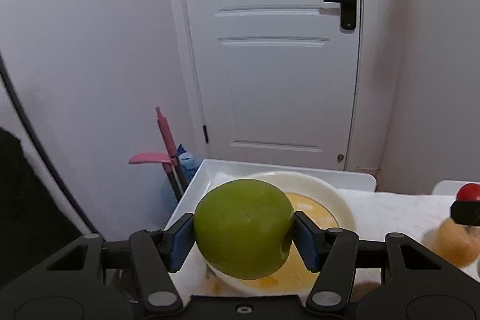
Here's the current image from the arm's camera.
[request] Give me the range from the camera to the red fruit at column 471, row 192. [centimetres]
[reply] about 16.2 centimetres
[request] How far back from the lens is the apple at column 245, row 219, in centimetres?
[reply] about 12.5 centimetres
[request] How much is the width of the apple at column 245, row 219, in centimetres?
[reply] about 4.9 centimetres
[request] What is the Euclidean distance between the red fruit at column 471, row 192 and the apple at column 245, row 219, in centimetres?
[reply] about 17.9 centimetres
